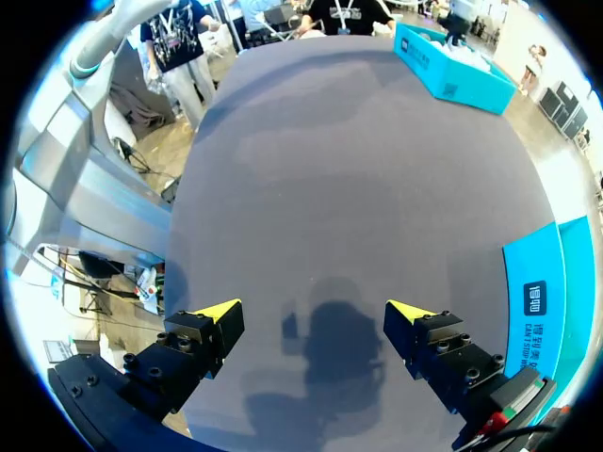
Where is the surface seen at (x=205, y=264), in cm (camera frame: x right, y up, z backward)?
(-18.5, -5.5, -29.8)

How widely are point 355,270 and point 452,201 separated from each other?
0.694ft

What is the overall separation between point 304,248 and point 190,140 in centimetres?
196.8

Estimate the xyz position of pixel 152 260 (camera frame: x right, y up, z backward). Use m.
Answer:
(-0.706, -0.125, -0.641)

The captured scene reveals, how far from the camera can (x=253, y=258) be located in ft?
0.957

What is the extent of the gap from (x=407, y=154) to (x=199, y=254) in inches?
16.40

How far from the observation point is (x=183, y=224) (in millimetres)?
328

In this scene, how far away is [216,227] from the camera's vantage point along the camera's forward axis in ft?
1.039

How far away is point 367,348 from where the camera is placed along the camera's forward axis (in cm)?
23.3

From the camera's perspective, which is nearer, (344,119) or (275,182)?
(275,182)

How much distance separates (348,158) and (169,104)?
2.606 meters

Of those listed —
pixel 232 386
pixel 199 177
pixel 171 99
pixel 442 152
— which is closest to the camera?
pixel 232 386

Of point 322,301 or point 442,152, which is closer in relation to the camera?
point 322,301

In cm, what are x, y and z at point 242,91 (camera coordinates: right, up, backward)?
(-21.2, 41.2, -45.0)

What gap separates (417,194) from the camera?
29.3 cm

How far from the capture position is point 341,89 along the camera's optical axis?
398 mm

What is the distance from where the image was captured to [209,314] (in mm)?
83

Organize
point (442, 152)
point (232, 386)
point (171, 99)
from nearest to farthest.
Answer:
point (232, 386) < point (442, 152) < point (171, 99)

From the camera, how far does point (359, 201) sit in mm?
300

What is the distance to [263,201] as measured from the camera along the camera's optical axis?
0.320 meters

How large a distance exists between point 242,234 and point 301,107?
310 mm

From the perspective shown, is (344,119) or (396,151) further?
(344,119)

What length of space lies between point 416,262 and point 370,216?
0.325 ft
